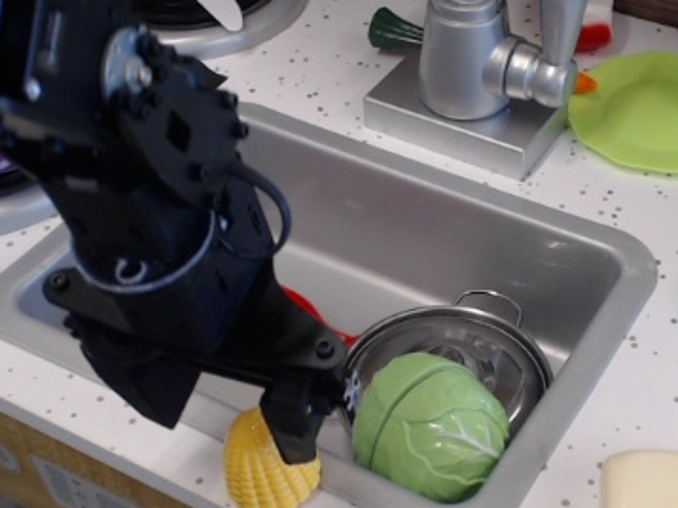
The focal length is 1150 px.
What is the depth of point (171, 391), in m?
0.406
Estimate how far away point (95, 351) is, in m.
0.367
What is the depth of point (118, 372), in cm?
37.1
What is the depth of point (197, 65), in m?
0.301
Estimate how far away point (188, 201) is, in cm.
29.0
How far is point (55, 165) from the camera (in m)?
0.285
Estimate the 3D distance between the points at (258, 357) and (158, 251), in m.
0.055
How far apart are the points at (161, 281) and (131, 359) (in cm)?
7.6
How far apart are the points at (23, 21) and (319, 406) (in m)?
0.171
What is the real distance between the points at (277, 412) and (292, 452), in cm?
3.3
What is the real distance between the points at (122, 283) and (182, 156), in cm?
4.4
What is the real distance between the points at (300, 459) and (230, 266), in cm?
8.3
